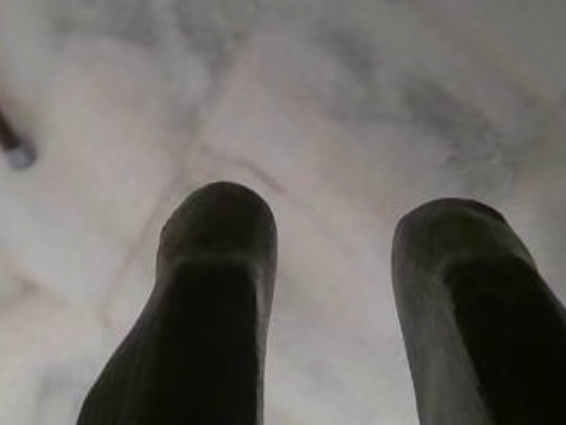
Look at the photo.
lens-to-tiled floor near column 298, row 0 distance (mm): 665
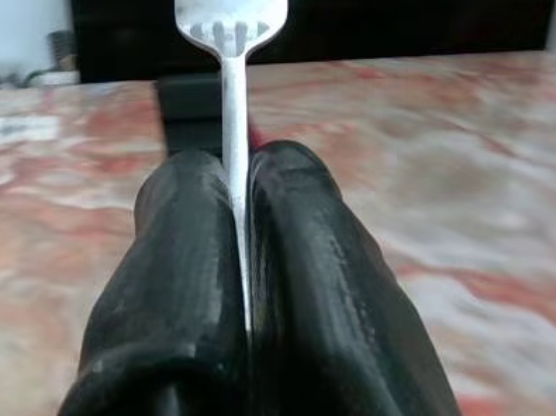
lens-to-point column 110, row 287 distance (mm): 71
